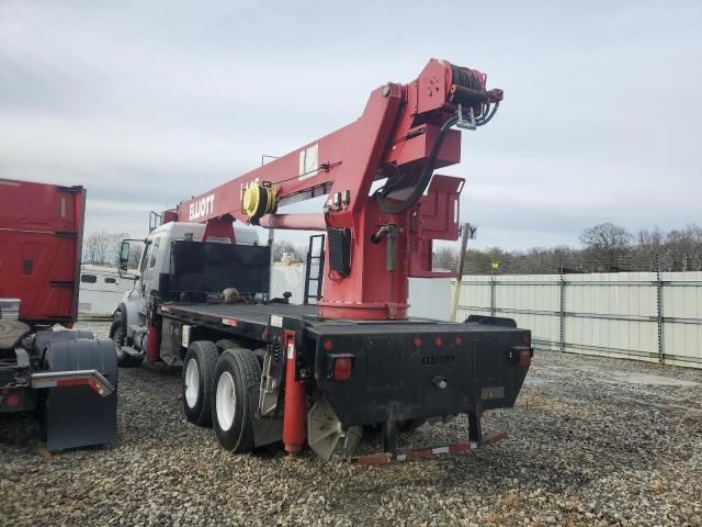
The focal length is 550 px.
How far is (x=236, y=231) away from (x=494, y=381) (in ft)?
20.7

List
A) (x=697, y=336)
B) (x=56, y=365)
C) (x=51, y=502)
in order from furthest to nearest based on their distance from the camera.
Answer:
(x=697, y=336) > (x=56, y=365) > (x=51, y=502)

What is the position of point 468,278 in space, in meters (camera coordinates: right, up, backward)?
(4.22, -0.53, -19.78)

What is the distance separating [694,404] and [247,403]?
757 centimetres

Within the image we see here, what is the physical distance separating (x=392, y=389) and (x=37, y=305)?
4844 millimetres

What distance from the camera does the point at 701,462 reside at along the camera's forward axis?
5.62 m

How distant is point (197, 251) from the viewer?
30.2ft

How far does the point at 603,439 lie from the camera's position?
639 cm

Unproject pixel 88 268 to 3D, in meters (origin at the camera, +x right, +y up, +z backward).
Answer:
(-11.16, -0.21, -23.45)

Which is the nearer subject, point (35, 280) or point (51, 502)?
point (51, 502)

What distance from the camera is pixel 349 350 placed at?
4.32 meters

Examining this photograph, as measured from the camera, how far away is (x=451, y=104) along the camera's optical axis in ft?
15.9

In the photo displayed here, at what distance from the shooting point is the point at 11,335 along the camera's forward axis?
533 cm

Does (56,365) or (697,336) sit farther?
(697,336)

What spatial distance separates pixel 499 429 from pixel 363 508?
9.51ft

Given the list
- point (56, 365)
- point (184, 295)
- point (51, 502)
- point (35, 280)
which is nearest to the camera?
point (51, 502)

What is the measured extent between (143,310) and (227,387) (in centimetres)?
489

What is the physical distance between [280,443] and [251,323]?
1.25m

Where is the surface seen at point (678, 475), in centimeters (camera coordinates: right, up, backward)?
(306, -199, -516)

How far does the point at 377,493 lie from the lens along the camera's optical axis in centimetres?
451

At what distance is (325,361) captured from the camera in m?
4.23

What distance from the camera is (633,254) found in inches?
1398

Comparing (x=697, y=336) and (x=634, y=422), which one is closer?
(x=634, y=422)
